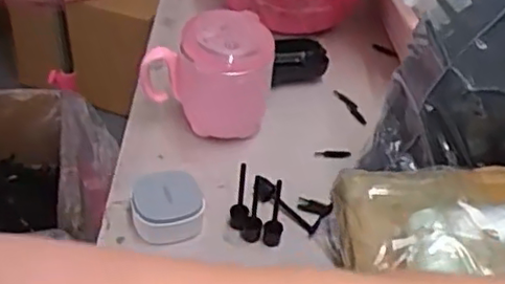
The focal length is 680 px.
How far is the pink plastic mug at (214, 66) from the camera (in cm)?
59.5
